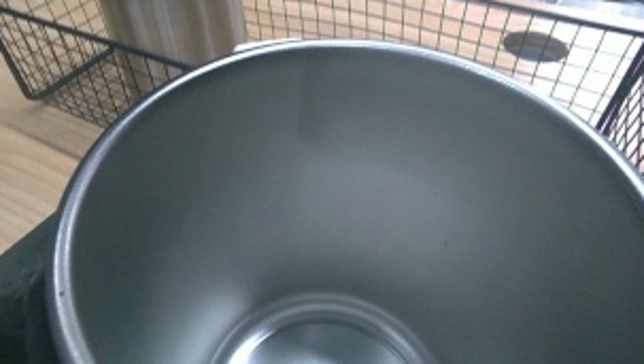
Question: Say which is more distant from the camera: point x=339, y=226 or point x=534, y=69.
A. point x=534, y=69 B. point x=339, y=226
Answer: A

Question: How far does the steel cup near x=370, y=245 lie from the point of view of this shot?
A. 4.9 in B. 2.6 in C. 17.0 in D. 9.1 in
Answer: A

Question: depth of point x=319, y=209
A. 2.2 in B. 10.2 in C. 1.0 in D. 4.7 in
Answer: D

